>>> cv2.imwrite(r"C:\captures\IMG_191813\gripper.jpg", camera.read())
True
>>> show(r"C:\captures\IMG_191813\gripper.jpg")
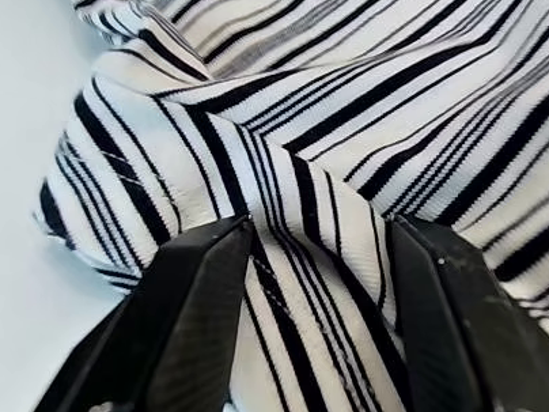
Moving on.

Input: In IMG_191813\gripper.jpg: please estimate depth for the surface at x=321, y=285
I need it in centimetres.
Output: ~9.7 centimeters
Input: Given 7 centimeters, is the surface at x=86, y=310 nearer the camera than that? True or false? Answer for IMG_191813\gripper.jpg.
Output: False
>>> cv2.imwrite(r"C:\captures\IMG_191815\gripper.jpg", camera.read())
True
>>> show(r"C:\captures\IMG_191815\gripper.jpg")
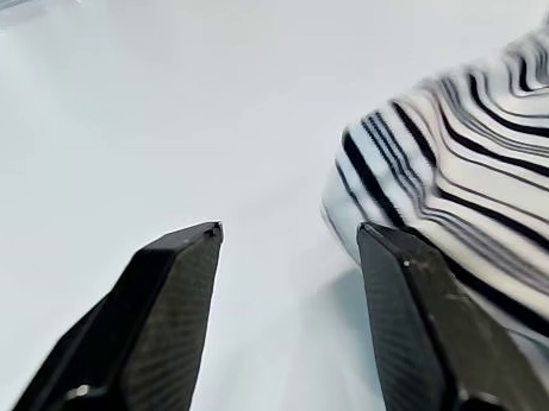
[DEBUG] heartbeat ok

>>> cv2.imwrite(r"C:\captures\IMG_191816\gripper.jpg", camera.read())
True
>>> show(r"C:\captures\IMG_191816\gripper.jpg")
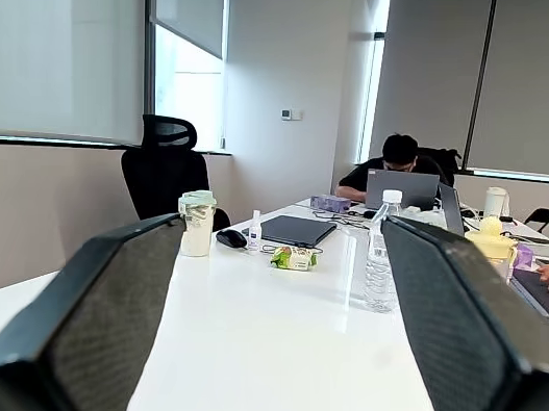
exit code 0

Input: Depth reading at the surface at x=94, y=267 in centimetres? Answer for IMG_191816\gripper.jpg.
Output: ~6.4 centimeters
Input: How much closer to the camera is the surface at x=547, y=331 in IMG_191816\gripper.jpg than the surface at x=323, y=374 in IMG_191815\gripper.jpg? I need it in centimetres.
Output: 5.7 centimeters
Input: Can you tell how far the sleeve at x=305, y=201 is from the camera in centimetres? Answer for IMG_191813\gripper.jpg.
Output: ~9.9 centimeters
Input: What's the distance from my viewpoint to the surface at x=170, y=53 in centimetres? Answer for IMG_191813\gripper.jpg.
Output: ~12.6 centimeters
